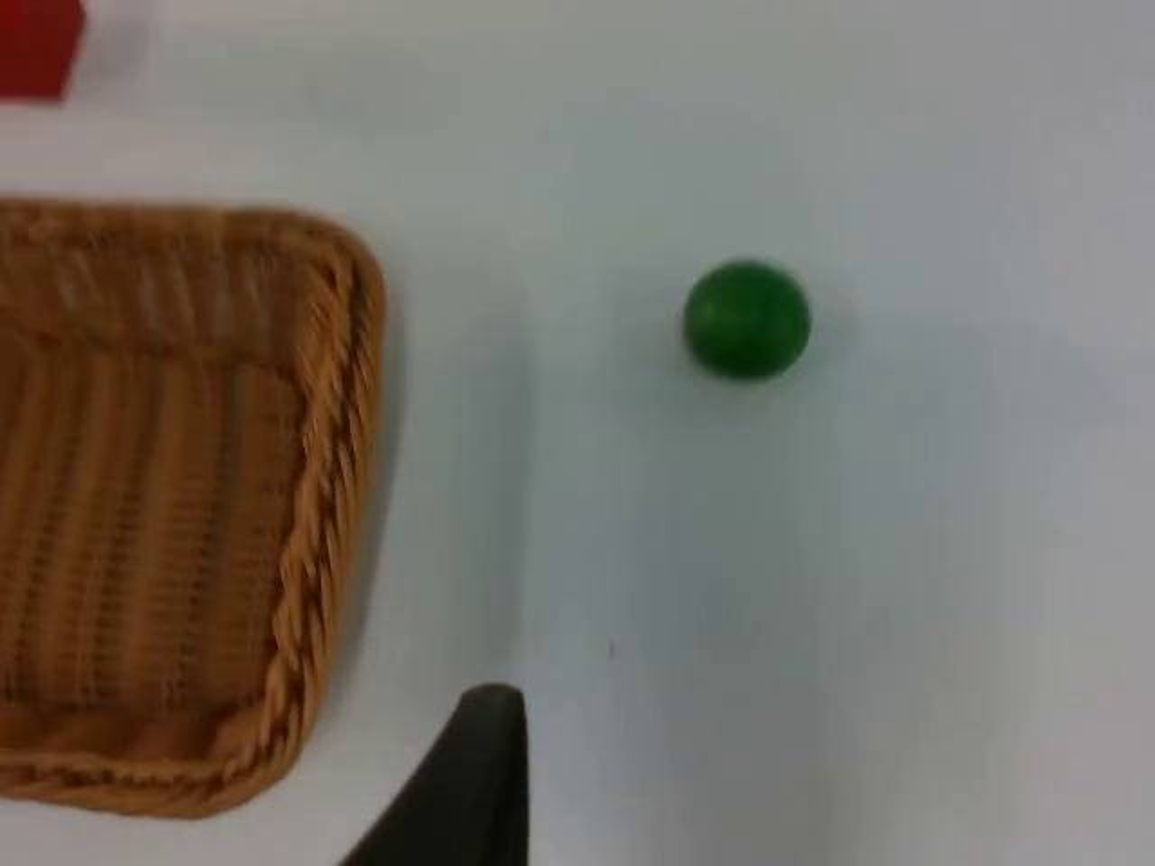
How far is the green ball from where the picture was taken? Approx. 14.9 in
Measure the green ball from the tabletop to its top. Approx. 1.4 in
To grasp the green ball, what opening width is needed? Approx. 1.7 in
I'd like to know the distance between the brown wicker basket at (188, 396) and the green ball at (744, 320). Approx. 7.7 in
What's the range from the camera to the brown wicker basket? Approx. 15.4 in
